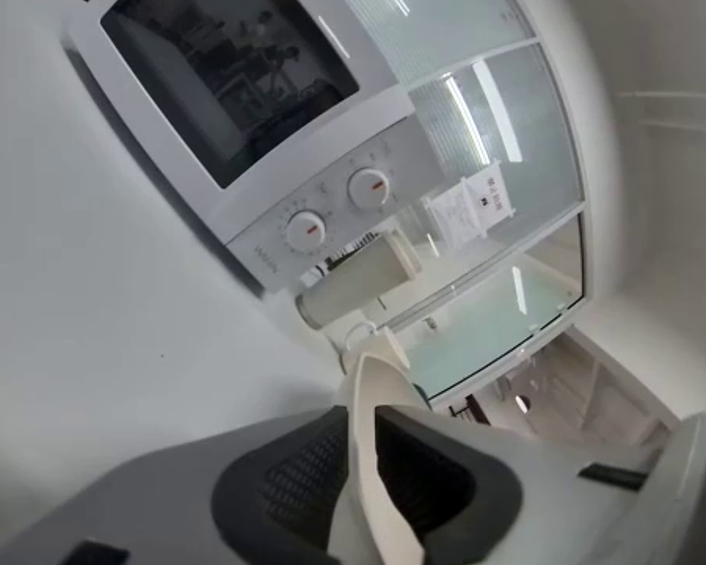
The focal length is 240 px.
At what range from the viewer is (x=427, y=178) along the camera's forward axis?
0.23m

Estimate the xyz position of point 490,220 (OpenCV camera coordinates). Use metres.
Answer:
(0.780, -0.358, 1.229)

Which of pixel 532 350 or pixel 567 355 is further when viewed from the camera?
pixel 567 355

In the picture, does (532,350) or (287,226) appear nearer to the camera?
(287,226)

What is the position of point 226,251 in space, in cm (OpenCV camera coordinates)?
(-14.4, -3.6, 25.2)

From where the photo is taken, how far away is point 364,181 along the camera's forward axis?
210mm

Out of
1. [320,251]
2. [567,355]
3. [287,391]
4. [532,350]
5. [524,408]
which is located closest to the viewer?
[287,391]

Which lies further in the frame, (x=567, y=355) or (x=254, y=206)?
(x=567, y=355)

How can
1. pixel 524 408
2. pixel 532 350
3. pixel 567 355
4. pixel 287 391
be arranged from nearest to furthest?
pixel 287 391 → pixel 532 350 → pixel 567 355 → pixel 524 408

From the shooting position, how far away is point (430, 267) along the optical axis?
1.36m

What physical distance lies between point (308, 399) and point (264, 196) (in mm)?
212

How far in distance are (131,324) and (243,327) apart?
0.11 metres

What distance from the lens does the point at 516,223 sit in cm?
127.9

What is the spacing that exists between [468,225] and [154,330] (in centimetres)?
139.1

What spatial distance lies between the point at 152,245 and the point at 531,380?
5111mm

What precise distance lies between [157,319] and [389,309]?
138.5 centimetres

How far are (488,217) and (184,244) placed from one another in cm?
141.7

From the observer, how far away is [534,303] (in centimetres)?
171.4

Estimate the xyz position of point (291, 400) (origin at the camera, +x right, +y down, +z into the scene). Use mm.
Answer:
(-60, 115, 210)

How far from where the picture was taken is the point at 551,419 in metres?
2.95

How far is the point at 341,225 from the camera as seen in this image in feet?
0.79

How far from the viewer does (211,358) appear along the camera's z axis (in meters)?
0.16

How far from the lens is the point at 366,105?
0.18 metres
